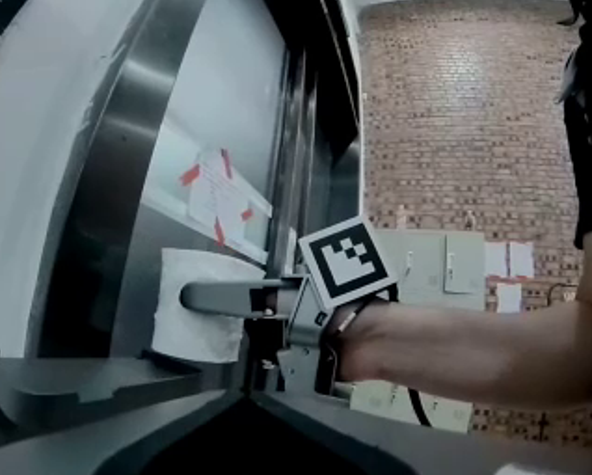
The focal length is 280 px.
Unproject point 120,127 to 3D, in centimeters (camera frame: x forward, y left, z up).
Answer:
(23.8, 17.1, 11.4)

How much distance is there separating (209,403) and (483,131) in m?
3.67

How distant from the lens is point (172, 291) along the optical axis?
0.24 metres

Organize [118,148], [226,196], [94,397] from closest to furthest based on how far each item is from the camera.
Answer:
[94,397] < [118,148] < [226,196]

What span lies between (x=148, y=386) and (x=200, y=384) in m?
0.07

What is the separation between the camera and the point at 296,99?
4.434ft

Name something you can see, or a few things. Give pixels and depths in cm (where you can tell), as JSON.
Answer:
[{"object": "roll", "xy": [181, 334], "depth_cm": 23.6}, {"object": "holder", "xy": [79, 386]}]

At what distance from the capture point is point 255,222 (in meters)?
1.05

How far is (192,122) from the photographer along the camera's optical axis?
0.69 m

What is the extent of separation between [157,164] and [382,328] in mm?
566

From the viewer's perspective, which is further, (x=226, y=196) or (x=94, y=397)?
(x=226, y=196)

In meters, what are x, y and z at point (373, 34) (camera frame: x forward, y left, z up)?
(3.701, -1.215, 2.967)

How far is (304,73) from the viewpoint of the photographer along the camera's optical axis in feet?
4.64

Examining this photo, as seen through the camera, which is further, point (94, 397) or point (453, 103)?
point (453, 103)

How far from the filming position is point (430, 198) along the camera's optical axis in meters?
2.76

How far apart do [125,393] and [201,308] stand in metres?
0.10

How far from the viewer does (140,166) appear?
0.27m

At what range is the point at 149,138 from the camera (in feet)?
0.91
